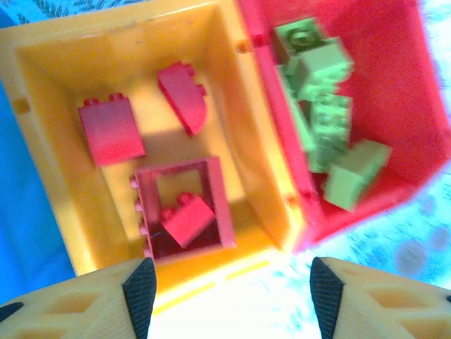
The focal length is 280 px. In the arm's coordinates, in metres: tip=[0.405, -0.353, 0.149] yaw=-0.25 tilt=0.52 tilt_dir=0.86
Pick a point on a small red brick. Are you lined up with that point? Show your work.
Small red brick: at (187, 217)
Spot straight below the gripper: (197, 222)
Error right in the picture ≈ -0.007 m
Error up in the picture ≈ 0.004 m
Picture right, in the arm's axes = (cos(yaw), sin(yaw)) = (cos(-0.25), sin(-0.25)) = (0.969, -0.247)
Picture up, in the arm's axes = (-sin(yaw), cos(yaw)) = (0.247, 0.969)
Move = error right · picture right + error up · picture up = -0.007 · (0.969, -0.247) + 0.004 · (0.247, 0.969) = (-0.006, 0.006) m
Goal = tip + move = (0.405, -0.353) + (-0.006, 0.006) = (0.399, -0.347) m
Length of the move = √((-0.006)² + 0.006²) = 0.008 m
Lined up (within 0.02 m)? 0.008 < 0.02, so yes
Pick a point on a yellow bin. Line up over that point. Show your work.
Yellow bin: at (42, 156)
Spot straight below the gripper: (197, 222)
Error right in the picture ≈ -0.078 m
Error up in the picture ≈ 0.042 m
Picture right, in the arm's axes = (cos(yaw), sin(yaw)) = (cos(-0.25), sin(-0.25)) = (0.969, -0.247)
Picture up, in the arm's axes = (-sin(yaw), cos(yaw)) = (0.247, 0.969)
Move = error right · picture right + error up · picture up = -0.078 · (0.969, -0.247) + 0.042 · (0.247, 0.969) = (-0.065, 0.060) m
Goal = tip + move = (0.405, -0.353) + (-0.065, 0.060) = (0.340, -0.293) m
Length of the move = √((-0.065)² + 0.060²) = 0.088 m
Lined up to begin with (within 0.02 m)? 0.088 ≥ 0.02, so no
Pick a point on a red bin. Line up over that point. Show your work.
Red bin: at (380, 70)
Spot straight below the gripper: (197, 222)
Error right in the picture ≈ 0.143 m
Error up in the picture ≈ 0.111 m
Picture right, in the arm's axes = (cos(yaw), sin(yaw)) = (cos(-0.25), sin(-0.25)) = (0.969, -0.247)
Picture up, in the arm's axes = (-sin(yaw), cos(yaw)) = (0.247, 0.969)
Move = error right · picture right + error up · picture up = 0.143 · (0.969, -0.247) + 0.111 · (0.247, 0.969) = (0.166, 0.072) m
Goal = tip + move = (0.405, -0.353) + (0.166, 0.072) = (0.571, -0.281) m
Length of the move = √(0.166² + 0.072²) = 0.181 m
Lined up to begin with (within 0.02 m)? 0.181 ≥ 0.02, so no
